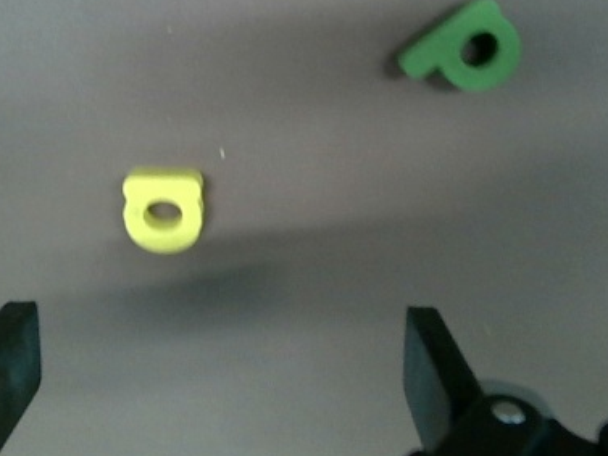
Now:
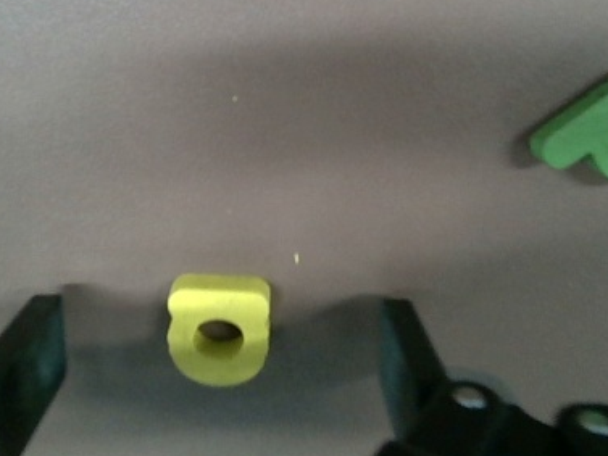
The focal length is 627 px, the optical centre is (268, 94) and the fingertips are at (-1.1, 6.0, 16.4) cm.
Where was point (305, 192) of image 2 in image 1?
[227, 102]
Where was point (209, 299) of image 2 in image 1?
[155, 185]
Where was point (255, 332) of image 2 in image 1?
[191, 210]
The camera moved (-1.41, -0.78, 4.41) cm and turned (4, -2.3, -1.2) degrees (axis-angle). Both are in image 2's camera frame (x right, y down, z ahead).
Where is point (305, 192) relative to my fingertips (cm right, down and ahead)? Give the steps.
Same point in image 1: (227, 102)
Lens distortion: small
Corrected for the turn = (227, 102) rotated by (-4, 2.3, 1.2) degrees = (252, 145)
Disparity in x = 252 - 305 = -53 px
Pixels from centre = 252 - 268 = -16 px
Depth = (focal length * move right - pixels from centre * move ahead) / disparity = (627 * (-1.41) - (-16) * 4.41) / (-53) = (-884.07 - (-70.56)) / (-53) = -813.51 / (-53) = 15.3 cm
Right of the camera = (x - centre x) * depth / focal length = (305 - 268) * 15.3 / 627 = 0.9 cm
Down from the camera = (y - centre y) * depth / focal length = (192 - 94) * 15.3 / 627 = 2.4 cm
Offset = (right, down, depth) - fingertips = (0.9, 2.4, 15.3) - (-1.1, 6.0, 16.4) = (2.0, -3.6, -1.1) cm
If I closed now, would that point be between the fingertips? no
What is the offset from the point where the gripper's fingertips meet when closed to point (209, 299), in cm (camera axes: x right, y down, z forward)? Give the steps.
Same point in image 1: (155, 185)
Lens distortion: small
Corrected for the turn = (155, 185) rotated by (-4, 2.3, 1.2) degrees = (177, 227)
Disparity in y = 227 - 299 = -72 px
Pixels from centre = 227 - 94 = 133 px
Depth = (focal length * move down - pixels from centre * move ahead) / disparity = (627 * (-0.78) - 133 * 4.41) / (-72) = (-489.06 - 586.53) / (-72) = -1075.59 / (-72) = 14.9 cm
Right of the camera = (x - centre x) * depth / focal length = (209 - 268) * 14.9 / 627 = -1.4 cm
Down from the camera = (y - centre y) * depth / focal length = (299 - 94) * 14.9 / 627 = 4.9 cm
Offset = (right, down, depth) - fingertips = (-1.4, 4.9, 14.9) - (-1.1, 6.0, 16.4) = (-0.3, -1.1, -1.5) cm
If I closed now, would that point be between the fingertips? maybe
